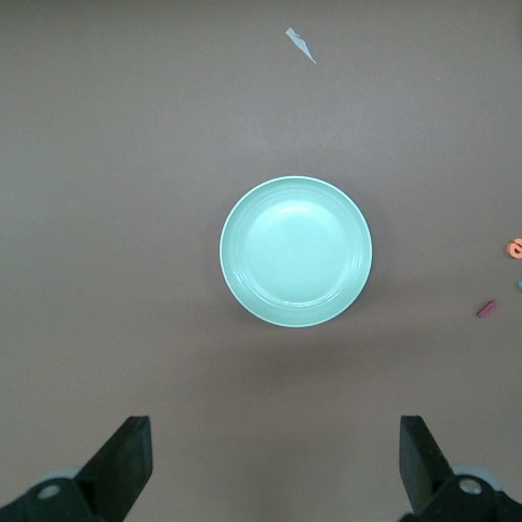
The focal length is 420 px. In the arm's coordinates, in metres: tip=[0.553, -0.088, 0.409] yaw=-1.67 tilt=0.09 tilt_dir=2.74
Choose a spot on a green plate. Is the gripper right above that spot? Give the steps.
Green plate: at (297, 251)
Where the gripper would land: (303, 259)
Offset right in the picture ≈ -0.009 m
Offset up in the picture ≈ 0.011 m
Picture right, in the arm's axes = (cos(yaw), sin(yaw)) = (cos(-1.67), sin(-1.67)) = (-0.099, -0.995)
Picture up, in the arm's axes = (-sin(yaw), cos(yaw)) = (0.995, -0.099)
Move = offset right × picture right + offset up × picture up = -0.009 × (-0.099, -0.995) + 0.011 × (0.995, -0.099) = (0.012, 0.008) m
Goal = tip + move = (0.553, -0.088) + (0.012, 0.008) = (0.565, -0.080) m
Distance to move = √(0.012² + 0.008²) = 0.014 m
Lined up (within 0.02 m)? 0.014 < 0.02, so yes
